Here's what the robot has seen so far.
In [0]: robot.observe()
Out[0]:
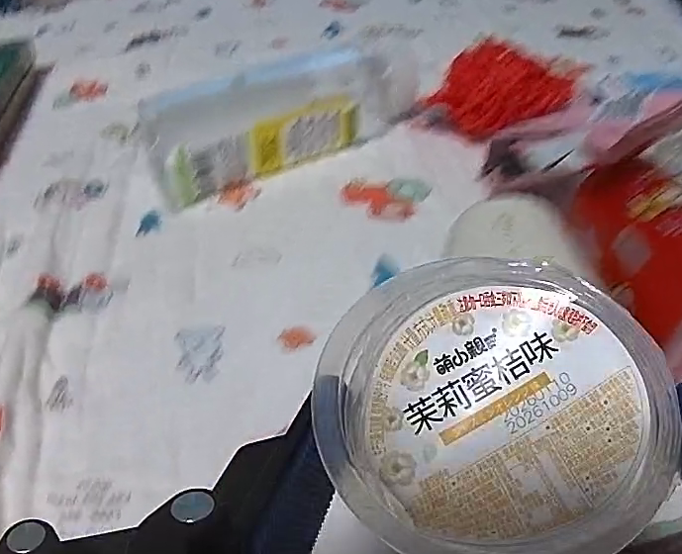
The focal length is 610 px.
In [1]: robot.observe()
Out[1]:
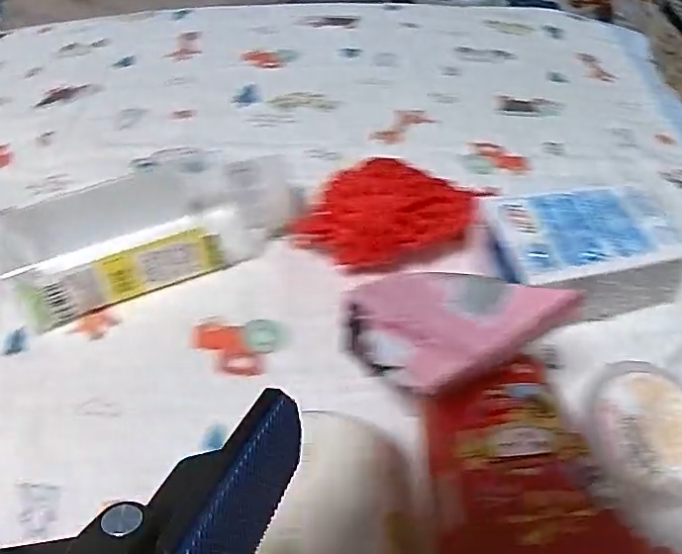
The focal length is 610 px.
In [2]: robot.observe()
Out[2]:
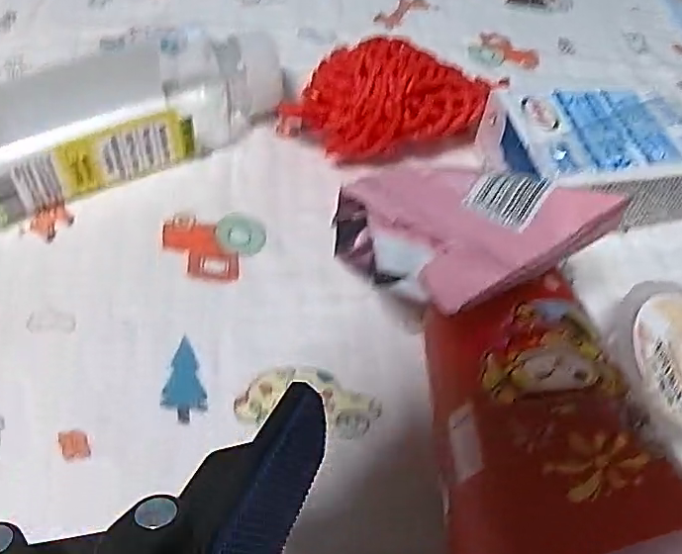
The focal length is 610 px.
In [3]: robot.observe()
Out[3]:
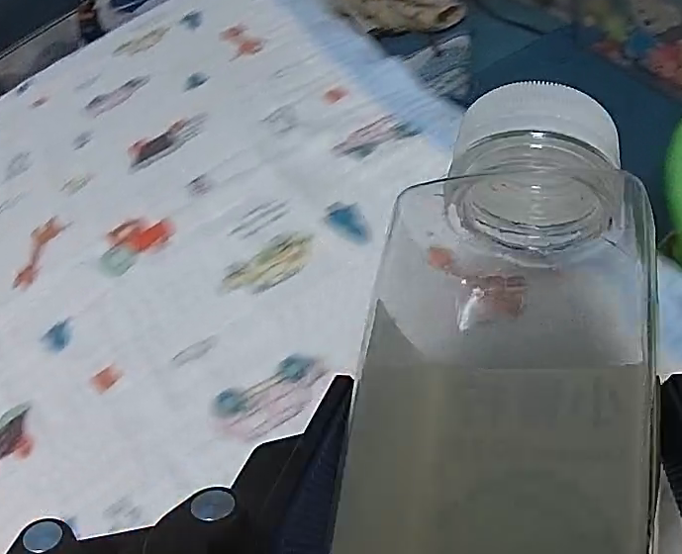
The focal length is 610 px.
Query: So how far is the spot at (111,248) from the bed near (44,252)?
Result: Around 5.2 cm.
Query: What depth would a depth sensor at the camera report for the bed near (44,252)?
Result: 34.2 cm, roughly.
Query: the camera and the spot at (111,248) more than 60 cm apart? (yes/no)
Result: no
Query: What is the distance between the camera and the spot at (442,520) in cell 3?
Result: It's 8.7 cm away.
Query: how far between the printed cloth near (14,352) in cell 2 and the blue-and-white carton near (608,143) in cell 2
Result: They're about 27.2 cm apart.
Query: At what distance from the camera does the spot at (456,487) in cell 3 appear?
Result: Its depth is about 8.9 cm.
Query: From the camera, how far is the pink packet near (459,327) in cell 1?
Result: I'd estimate 21.2 cm.
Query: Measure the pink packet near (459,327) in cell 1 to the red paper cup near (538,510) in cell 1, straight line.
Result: It comes to 7.1 cm.
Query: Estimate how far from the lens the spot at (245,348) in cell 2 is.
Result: Looks like 23.1 cm.
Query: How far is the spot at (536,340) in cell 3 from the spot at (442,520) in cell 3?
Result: Somewhere around 3.4 cm.
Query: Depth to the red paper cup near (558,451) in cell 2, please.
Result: That's 14.1 cm.
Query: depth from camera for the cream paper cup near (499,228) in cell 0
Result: 22.4 cm or so.
